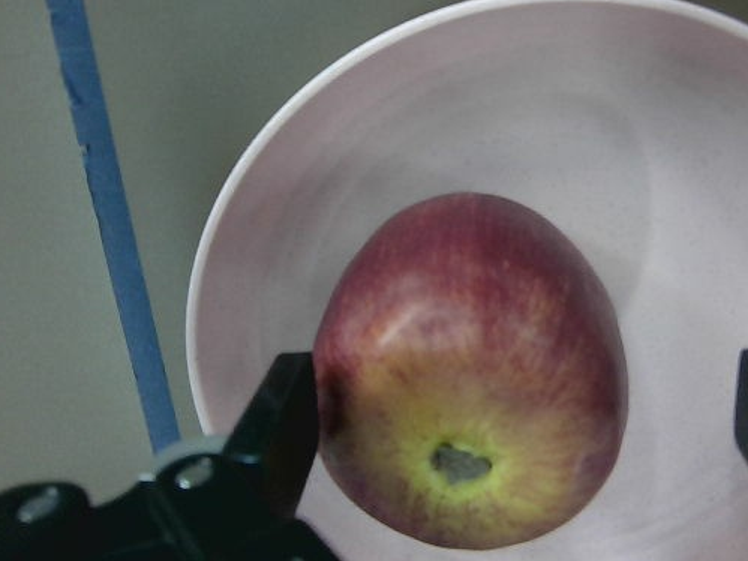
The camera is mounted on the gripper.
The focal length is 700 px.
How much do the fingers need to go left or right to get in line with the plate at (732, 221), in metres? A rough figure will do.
0.06 metres to the right to line up with the plate at (732, 221).
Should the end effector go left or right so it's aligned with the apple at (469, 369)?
Left, that's it.
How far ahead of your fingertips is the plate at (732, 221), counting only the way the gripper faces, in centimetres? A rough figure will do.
Approx. 5 centimetres.
